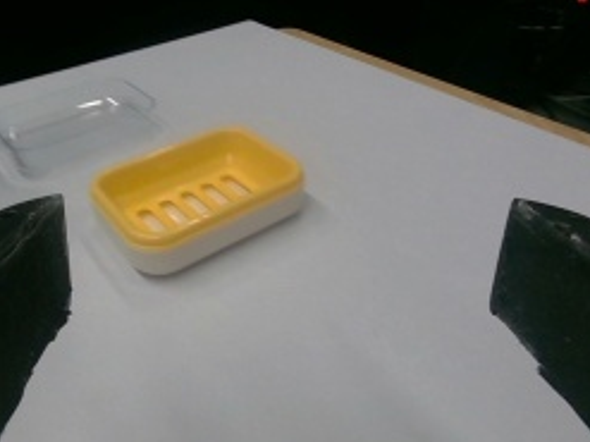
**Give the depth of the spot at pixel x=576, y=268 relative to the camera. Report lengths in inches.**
3.0 inches

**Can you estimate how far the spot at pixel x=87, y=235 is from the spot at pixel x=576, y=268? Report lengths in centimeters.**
32.6 centimeters

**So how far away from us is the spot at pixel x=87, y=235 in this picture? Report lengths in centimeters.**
34.7 centimeters

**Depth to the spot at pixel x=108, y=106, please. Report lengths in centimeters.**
50.1 centimeters

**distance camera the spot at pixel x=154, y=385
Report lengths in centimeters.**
25.8 centimeters

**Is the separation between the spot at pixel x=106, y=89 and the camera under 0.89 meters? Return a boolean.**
true

